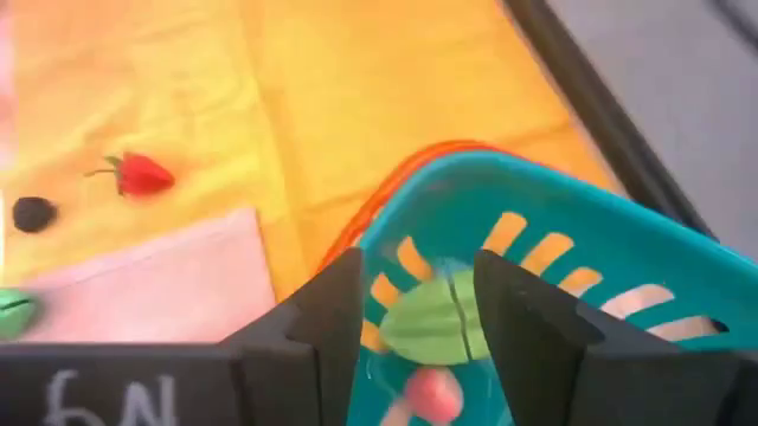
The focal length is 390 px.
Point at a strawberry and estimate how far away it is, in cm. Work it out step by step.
Location: (143, 178)
Endpoints: (122, 193), (142, 156)
Size in the image = √((142 − 122)² + (193 − 156)²) = 42 px
Actual size ≈ 3.1 cm
Depth = focal length × actual size / size in the image = 390 × 3.1 / 42 = 28.8 cm
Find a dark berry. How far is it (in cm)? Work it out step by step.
Location: (36, 212)
Endpoints: (34, 197), (34, 232)
Size in the image = 232 − 197 = 35 px
Actual size ≈ 2.7 cm
Depth = focal length × actual size / size in the image = 390 × 2.7 / 35 = 30.1 cm
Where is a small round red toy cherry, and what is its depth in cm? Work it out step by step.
Location: (432, 388)
Endpoints: (404, 395), (462, 395)
Size in the image = 462 − 404 = 58 px
Actual size ≈ 3.3 cm
Depth = focal length × actual size / size in the image = 390 × 3.3 / 58 = 22.2 cm
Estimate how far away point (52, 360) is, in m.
0.036
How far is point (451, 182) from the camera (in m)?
0.205
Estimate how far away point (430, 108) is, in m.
0.312
